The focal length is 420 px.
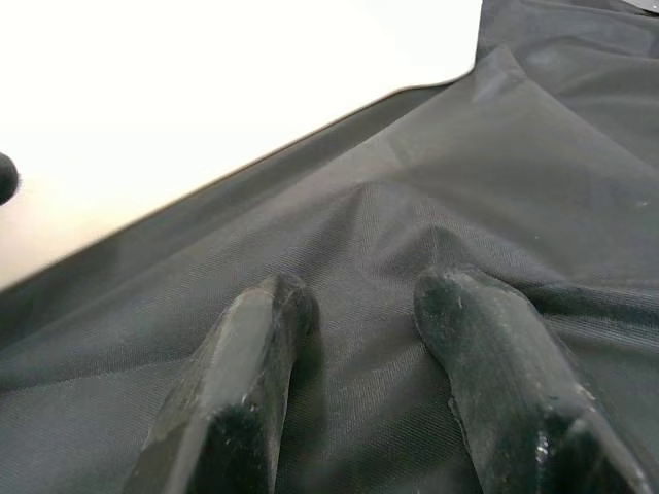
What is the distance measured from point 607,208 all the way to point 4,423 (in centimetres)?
16.3

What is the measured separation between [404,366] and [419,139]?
9.7 cm

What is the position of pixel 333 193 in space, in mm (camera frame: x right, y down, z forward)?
(1, -15, 138)

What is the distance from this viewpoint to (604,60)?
18.2cm

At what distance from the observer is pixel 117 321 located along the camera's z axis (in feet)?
0.365

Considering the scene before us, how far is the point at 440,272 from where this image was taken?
8.6 cm

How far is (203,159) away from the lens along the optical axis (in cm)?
15.2

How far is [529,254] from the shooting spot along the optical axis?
0.109 m

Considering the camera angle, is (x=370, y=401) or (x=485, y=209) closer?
(x=370, y=401)

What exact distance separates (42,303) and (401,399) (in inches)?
4.08

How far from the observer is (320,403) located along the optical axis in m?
0.091

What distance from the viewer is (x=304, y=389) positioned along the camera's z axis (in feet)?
0.304

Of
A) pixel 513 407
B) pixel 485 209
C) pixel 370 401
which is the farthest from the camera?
pixel 485 209

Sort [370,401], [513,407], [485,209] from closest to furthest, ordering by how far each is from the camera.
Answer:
[513,407] → [370,401] → [485,209]

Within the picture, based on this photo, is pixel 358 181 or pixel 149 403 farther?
pixel 358 181

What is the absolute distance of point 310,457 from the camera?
0.273 ft

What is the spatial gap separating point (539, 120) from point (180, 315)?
0.143 meters

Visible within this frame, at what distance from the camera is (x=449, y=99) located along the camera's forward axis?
0.182 metres

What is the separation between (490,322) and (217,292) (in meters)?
0.071

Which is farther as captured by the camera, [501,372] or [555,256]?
[555,256]

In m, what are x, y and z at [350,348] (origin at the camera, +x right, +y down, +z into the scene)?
(0.005, 0.026, 0.100)

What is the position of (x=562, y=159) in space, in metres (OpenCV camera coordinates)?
(0.076, -0.027, 0.135)

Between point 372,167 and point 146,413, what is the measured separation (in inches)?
4.07
